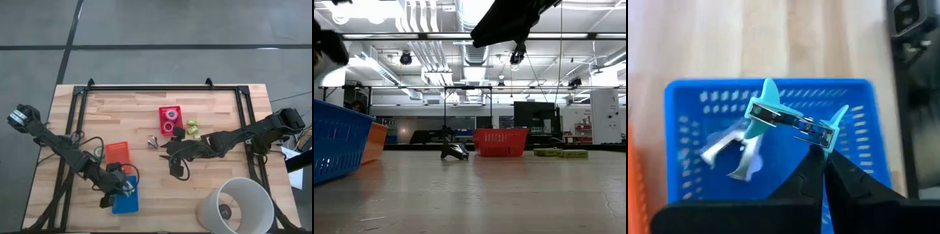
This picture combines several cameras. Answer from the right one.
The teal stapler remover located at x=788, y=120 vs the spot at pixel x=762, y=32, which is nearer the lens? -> The teal stapler remover located at x=788, y=120.
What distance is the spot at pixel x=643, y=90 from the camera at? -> About 17.7 cm.
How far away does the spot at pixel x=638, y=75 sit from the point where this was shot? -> About 17.8 cm.
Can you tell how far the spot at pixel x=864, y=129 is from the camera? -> About 17.0 cm.
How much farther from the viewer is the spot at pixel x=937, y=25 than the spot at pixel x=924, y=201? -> About 18.5 cm.
